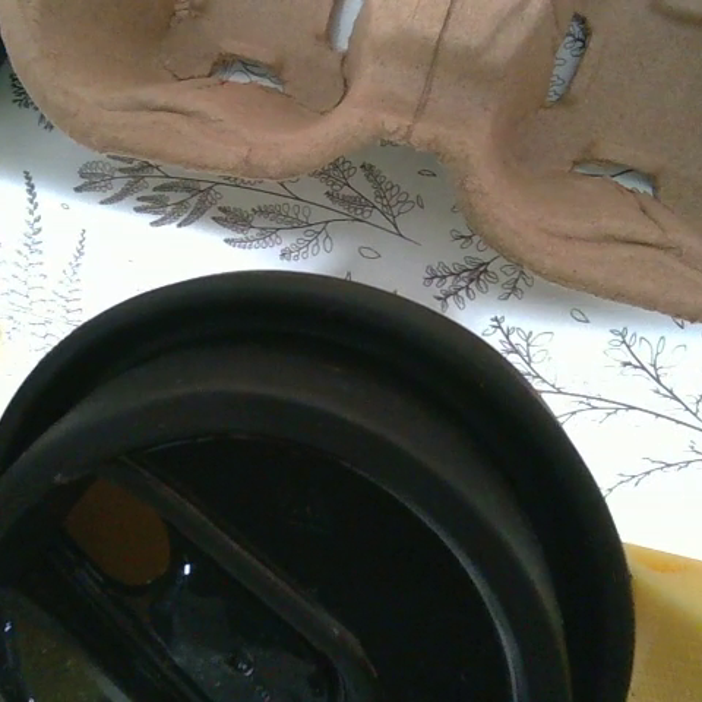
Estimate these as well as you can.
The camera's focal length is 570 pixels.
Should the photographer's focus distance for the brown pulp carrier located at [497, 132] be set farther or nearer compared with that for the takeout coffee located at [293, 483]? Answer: farther
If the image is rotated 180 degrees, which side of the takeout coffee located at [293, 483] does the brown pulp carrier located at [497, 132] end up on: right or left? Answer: left
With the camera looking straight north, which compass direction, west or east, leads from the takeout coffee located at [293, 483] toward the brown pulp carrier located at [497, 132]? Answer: east
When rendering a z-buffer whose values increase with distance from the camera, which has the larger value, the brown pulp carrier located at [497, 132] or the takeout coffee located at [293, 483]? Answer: the brown pulp carrier
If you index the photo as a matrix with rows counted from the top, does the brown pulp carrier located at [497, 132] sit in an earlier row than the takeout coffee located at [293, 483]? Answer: yes
